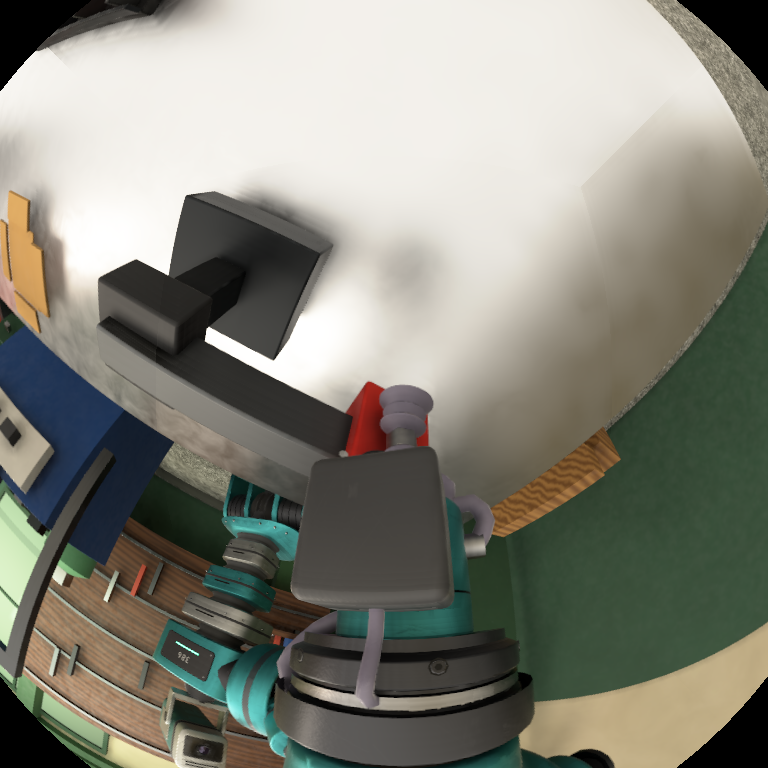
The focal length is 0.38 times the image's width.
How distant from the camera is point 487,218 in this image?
0.20 m

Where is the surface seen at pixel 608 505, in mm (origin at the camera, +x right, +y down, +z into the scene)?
(1273, 689, 1203)

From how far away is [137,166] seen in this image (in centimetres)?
16.3

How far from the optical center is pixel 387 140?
0.550ft

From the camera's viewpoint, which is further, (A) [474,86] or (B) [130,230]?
(B) [130,230]

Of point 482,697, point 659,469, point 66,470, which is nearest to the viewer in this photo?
point 482,697

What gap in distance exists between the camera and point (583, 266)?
208 millimetres

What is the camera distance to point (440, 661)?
37 millimetres

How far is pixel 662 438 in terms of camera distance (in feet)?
3.44

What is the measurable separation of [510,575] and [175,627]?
184.7cm

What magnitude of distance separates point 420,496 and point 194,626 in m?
2.46

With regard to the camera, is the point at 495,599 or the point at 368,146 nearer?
the point at 368,146

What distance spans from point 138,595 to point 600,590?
9.658ft

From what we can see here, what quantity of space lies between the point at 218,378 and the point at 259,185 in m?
0.19

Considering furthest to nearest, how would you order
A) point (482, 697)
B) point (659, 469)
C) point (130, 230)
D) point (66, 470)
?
point (659, 469)
point (66, 470)
point (130, 230)
point (482, 697)

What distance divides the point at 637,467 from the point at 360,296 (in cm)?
176.6

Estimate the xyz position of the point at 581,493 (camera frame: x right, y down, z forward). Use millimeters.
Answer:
(1219, 676, 1419)

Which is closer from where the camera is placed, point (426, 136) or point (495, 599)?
point (426, 136)

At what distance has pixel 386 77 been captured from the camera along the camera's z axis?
132mm

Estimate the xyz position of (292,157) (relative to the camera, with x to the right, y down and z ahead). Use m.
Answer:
(-0.074, -0.184, 0.178)

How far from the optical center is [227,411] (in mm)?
110

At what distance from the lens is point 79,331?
11.61 inches

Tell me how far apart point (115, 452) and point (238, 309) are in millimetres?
1001
